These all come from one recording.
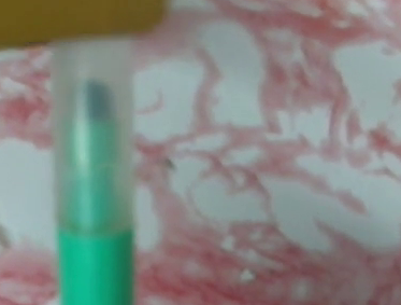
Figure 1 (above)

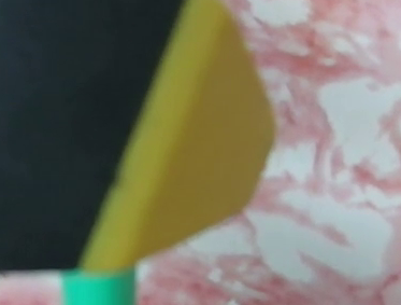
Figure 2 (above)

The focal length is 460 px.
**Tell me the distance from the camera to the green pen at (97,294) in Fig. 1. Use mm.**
72

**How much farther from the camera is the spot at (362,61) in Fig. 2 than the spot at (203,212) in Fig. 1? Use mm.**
67

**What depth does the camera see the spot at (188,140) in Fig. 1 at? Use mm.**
252

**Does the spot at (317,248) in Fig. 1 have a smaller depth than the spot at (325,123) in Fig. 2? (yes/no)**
yes

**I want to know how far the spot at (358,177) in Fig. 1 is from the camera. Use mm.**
240

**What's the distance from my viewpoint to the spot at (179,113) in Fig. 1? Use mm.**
259

